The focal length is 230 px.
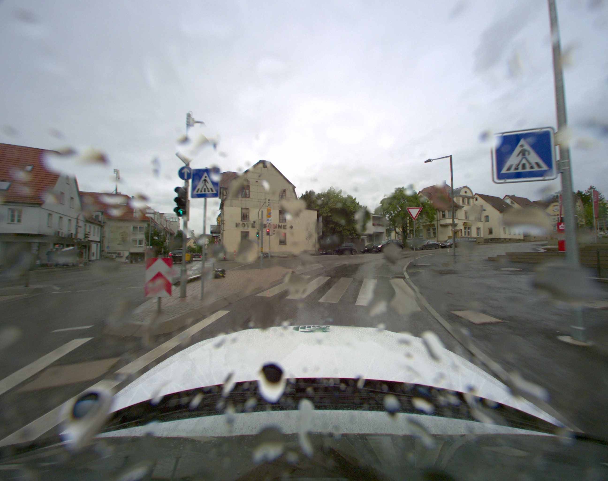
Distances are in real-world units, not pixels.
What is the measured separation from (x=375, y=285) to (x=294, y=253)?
2459 centimetres

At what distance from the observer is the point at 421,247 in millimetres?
31536

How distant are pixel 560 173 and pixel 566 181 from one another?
0.49ft

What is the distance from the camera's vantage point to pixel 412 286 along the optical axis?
7.38 metres

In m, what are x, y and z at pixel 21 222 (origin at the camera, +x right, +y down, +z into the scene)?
(-25.41, -1.49, 20.18)

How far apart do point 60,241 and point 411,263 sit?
34.5m

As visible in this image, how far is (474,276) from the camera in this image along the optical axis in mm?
8425

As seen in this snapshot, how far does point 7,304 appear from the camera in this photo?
227 inches

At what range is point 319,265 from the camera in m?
13.5

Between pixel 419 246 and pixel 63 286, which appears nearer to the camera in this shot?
pixel 63 286

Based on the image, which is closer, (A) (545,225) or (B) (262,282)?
(B) (262,282)

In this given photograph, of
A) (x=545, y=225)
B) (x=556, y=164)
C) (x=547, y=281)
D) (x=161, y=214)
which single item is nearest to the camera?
(x=556, y=164)

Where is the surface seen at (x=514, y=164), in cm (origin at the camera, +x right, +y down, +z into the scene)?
(331, -118, 365)

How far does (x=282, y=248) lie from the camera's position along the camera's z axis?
31246 millimetres

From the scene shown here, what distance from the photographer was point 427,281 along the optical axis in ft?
26.7

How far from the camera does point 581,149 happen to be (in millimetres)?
3301

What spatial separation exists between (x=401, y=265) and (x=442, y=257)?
181 inches

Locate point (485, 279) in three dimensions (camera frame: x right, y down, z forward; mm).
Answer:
(6141, 1362, 7887)

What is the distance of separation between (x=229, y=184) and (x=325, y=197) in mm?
31020

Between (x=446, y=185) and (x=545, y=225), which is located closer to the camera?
(x=446, y=185)

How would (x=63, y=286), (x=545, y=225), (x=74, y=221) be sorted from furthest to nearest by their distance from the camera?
(x=545, y=225)
(x=74, y=221)
(x=63, y=286)

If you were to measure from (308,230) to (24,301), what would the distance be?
2812cm

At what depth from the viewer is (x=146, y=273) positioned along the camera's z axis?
14.4 ft
